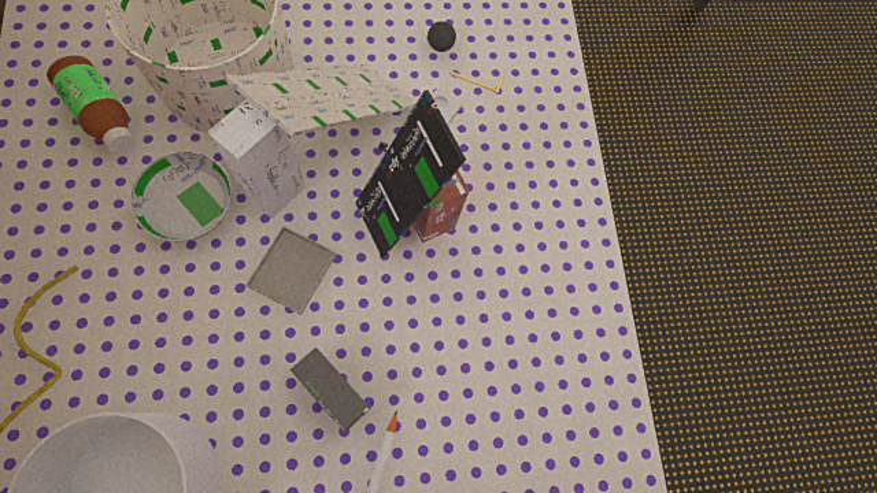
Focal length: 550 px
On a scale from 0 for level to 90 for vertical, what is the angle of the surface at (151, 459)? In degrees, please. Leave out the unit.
0
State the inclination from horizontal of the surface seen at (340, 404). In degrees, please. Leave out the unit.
0
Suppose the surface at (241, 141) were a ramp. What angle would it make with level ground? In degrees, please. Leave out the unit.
0
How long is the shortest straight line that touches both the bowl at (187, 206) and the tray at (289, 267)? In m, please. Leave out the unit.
0.06
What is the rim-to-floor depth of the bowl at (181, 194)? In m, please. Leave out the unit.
0.02
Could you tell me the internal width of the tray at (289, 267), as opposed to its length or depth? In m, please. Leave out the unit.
0.07
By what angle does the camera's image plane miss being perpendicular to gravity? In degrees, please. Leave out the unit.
18
